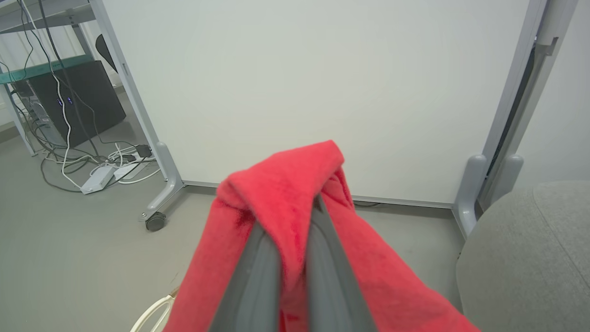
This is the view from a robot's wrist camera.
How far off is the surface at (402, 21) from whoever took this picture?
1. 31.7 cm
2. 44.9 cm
2.
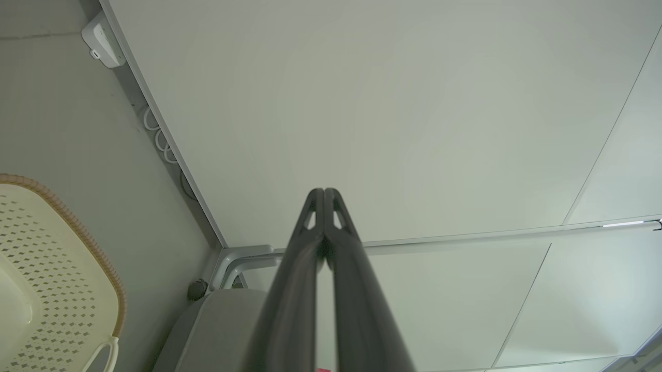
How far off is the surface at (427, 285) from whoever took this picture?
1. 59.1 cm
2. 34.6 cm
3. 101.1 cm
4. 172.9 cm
3.
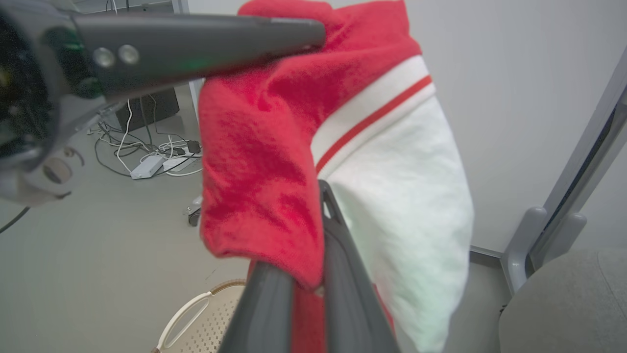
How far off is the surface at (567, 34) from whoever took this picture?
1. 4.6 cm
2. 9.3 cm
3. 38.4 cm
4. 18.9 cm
3.
